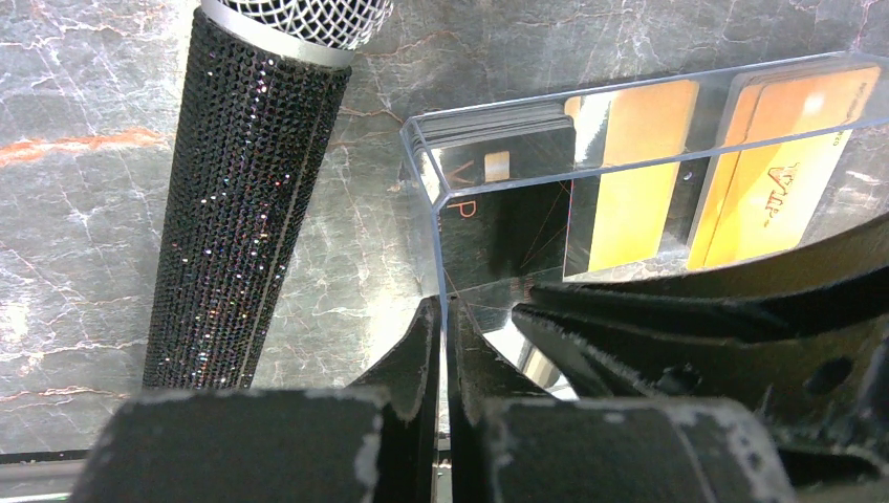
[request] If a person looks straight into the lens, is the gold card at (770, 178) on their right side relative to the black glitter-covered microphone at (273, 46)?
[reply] no
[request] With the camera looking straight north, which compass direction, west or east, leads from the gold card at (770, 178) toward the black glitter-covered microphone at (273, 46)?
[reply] west
